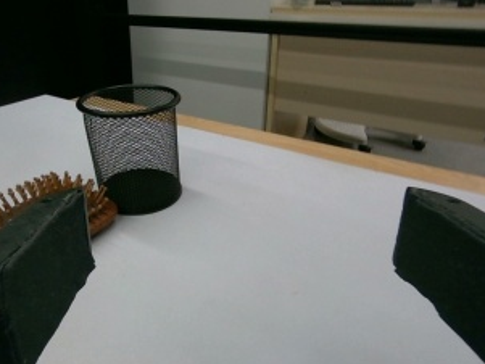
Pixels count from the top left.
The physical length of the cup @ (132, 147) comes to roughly 12.7 centimetres.
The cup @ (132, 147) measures 7.4 centimetres across.
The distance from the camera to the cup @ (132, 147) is 29.1 centimetres.
